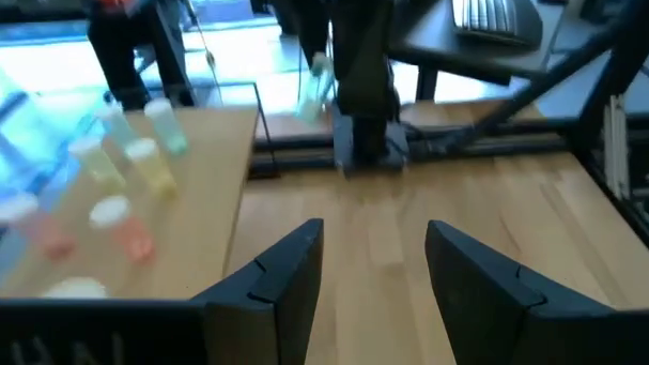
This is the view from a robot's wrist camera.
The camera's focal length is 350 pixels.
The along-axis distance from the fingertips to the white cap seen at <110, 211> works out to 0.151 m.
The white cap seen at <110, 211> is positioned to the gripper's left.
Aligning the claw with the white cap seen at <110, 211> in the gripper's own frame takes 0.198 m to the left and 0.065 m down.
